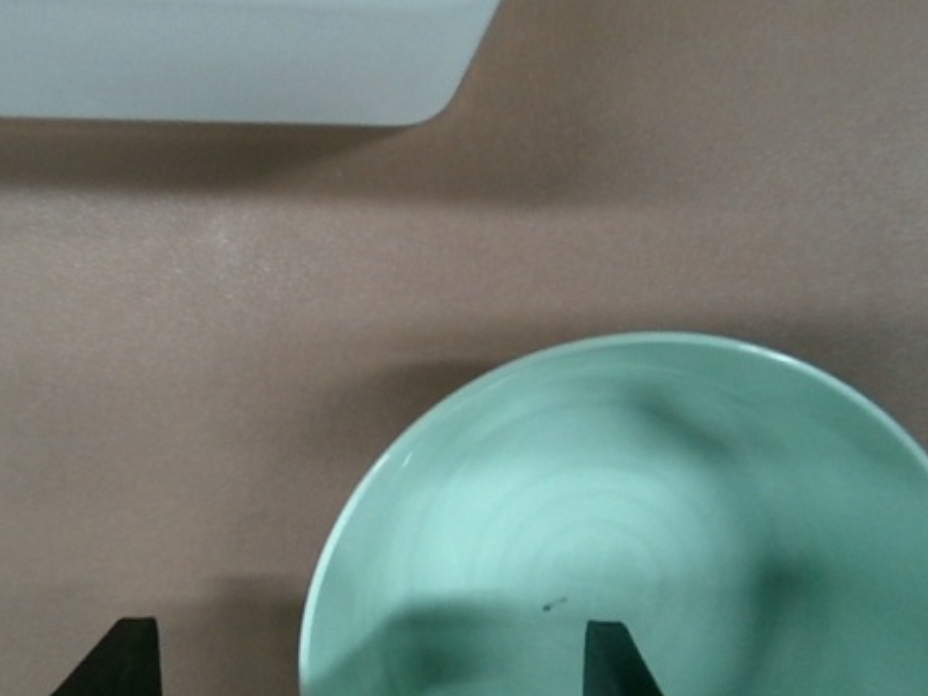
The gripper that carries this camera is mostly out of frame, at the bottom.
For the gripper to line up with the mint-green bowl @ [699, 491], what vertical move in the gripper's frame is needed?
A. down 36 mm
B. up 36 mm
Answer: B
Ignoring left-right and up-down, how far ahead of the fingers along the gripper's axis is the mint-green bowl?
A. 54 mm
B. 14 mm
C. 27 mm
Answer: B
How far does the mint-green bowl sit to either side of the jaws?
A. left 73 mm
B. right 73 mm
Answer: B
